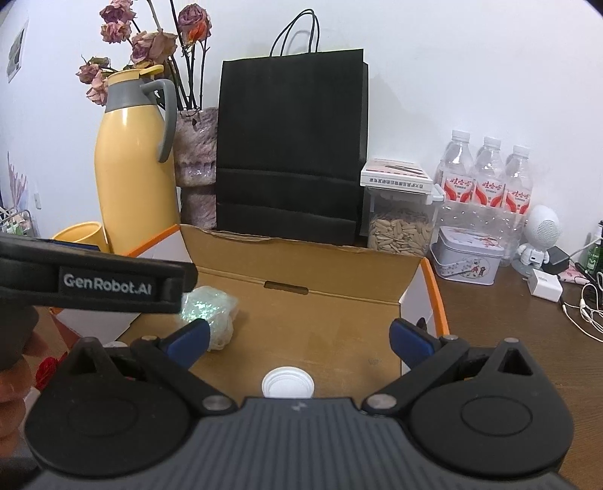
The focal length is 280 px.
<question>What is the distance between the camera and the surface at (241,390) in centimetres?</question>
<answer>The surface at (241,390) appears at a camera distance of 22.0 cm.</answer>
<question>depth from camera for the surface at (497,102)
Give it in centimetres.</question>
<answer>The surface at (497,102) has a depth from the camera of 36.6 cm.</answer>
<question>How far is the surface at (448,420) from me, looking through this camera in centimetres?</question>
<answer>From the lens, the surface at (448,420) is about 4.5 cm away.</answer>
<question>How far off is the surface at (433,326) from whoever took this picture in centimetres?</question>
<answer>The camera sees the surface at (433,326) at a depth of 20.9 cm.</answer>
